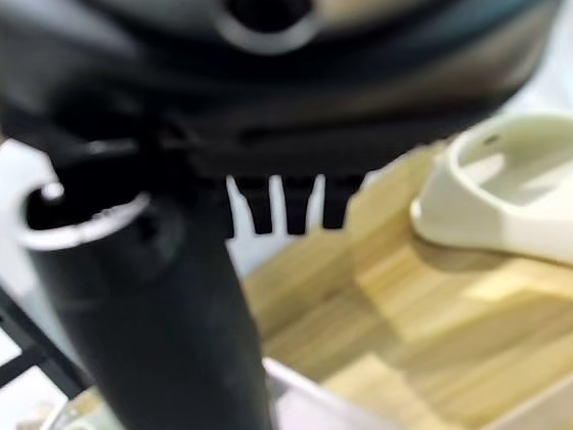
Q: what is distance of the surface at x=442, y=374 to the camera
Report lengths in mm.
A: 183 mm
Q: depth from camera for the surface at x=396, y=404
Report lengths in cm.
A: 18.9 cm
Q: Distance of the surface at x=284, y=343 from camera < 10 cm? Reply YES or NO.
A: NO
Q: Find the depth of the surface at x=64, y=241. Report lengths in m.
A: 0.047 m
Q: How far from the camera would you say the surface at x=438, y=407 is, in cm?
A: 16.9 cm
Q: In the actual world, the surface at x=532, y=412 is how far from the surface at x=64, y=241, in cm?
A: 19.5 cm
